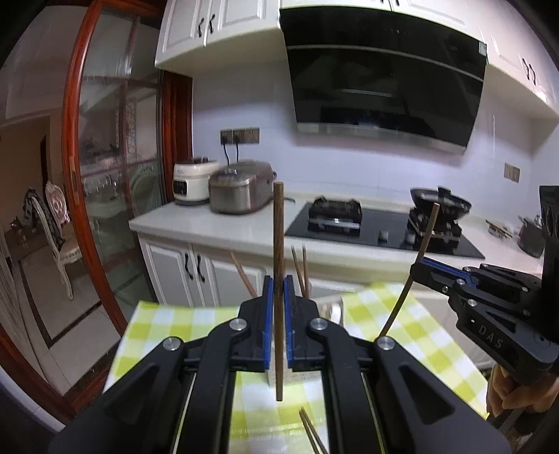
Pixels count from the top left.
How far is the range hood near 380,77 from where the picture was taken, in mm? 653 mm.
How far is pixel 161,155 from where the picture was taken, in mm? 1198 mm.
How far is the white counter near 209,223 from where the picture was taken, in mm? 855 mm.
How far is the white utensil basket near 333,308 from where the picture was taken, in mm? 353 mm.
How far is the green checked tablecloth near 164,324 from where the picture was taken, in mm? 448 mm.
